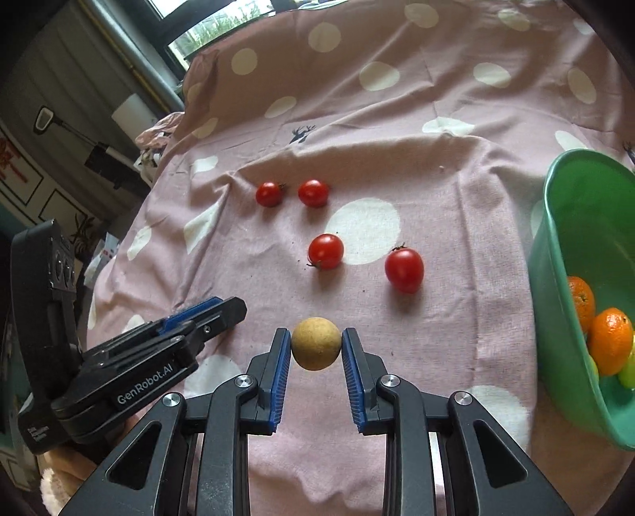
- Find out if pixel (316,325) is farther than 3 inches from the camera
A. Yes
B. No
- A. Yes
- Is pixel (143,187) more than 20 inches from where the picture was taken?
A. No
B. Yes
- B. Yes
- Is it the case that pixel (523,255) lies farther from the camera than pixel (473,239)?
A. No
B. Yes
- A. No
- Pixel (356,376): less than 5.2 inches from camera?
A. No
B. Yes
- B. Yes
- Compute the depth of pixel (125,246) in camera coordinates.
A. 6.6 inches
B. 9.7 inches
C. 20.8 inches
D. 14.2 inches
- D. 14.2 inches
